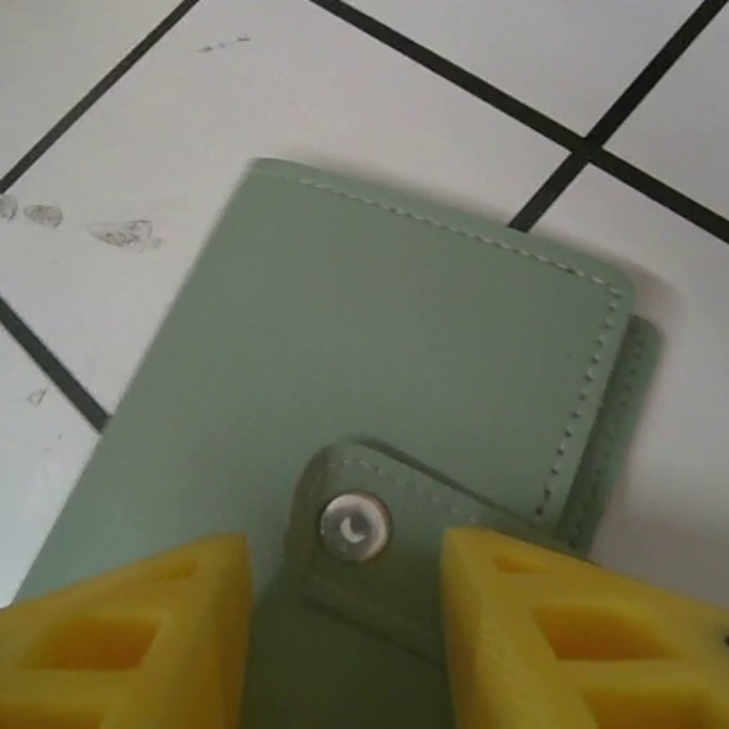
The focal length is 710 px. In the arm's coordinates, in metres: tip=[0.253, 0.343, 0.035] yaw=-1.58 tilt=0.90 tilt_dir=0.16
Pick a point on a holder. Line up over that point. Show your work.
Holder: pixel (368, 337)
Spot straight below the gripper: (356, 572)
Offset right in the picture ≈ 0.004 m
Offset up in the picture ≈ 0.036 m
Picture right, in the arm's axes = (cos(yaw), sin(yaw)) = (cos(-1.58), sin(-1.58)) = (-0.009, -1.000)
Picture up, in the arm's axes = (-sin(yaw), cos(yaw)) = (1.000, -0.009)
Move = offset right × picture right + offset up × picture up = 0.004 × (-0.009, -1.000) + 0.036 × (1.000, -0.009) = (0.036, -0.004) m
New position = tip + move = (0.253, 0.343) + (0.036, -0.004) = (0.289, 0.339) m
Distance to move = √(0.036² + (-0.004)²) = 0.036 m
Lined up to begin with (within 0.02 m)? 0.036 ≥ 0.02, so no
